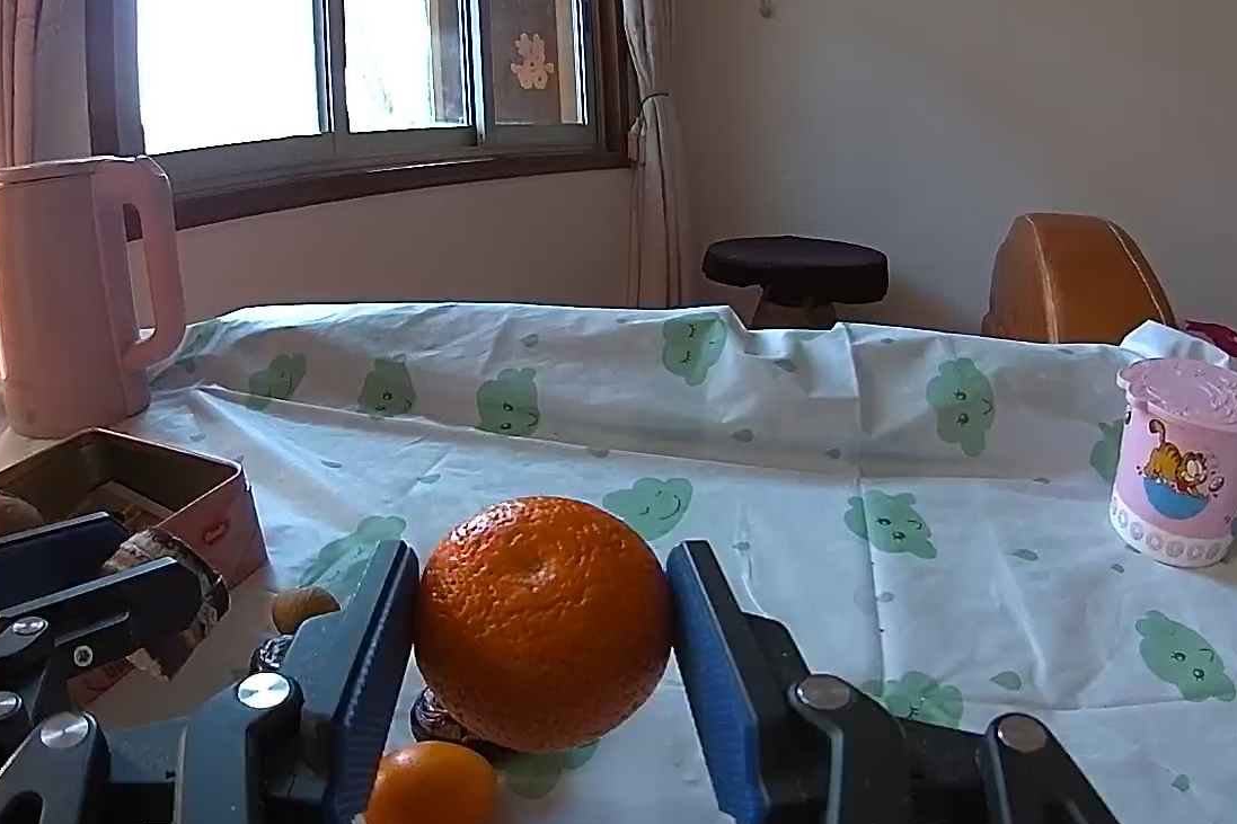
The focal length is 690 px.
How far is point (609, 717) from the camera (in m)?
0.102
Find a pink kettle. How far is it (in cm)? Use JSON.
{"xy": [74, 357], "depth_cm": 45.5}
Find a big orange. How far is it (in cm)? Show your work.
Location: (544, 612)
Opposite edges: (416, 624), (670, 624)
Size in the image = 670 - 416 = 254 px
Real size ≈ 4.1 cm
Depth = focal length · real size / size in the image = 690 · 4.1 / 254 = 11.1 cm
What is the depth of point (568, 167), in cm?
213.4
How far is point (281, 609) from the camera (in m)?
0.246
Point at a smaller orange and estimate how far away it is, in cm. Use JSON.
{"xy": [431, 800], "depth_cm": 15.7}
